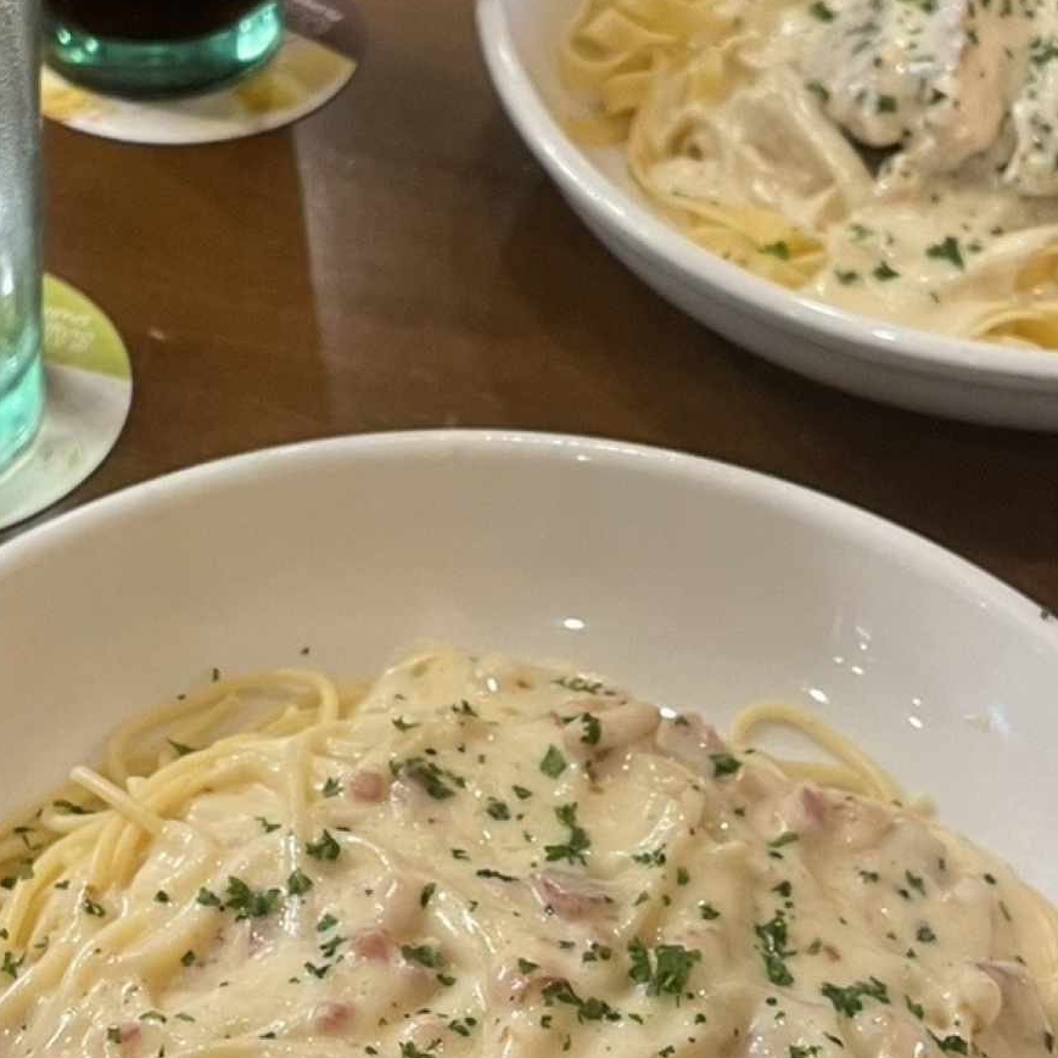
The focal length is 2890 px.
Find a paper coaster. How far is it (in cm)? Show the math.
Location: (241, 101)
Edges: (45, 117), (359, 39)
Apparent span = √((359 - 45)² + (117 - 39)²) = 324 px
Real span ≈ 8.6 cm
Distance = focal length × real span / apparent span = 2890 × 8.6 / 324 = 76.7 cm
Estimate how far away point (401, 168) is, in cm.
74.6
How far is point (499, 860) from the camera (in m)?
0.566
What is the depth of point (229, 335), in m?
0.687
